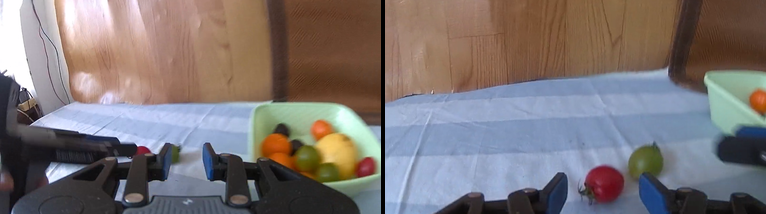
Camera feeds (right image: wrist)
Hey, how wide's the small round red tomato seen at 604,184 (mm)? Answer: approximately 26 mm
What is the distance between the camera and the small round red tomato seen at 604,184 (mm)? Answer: approximately 175 mm
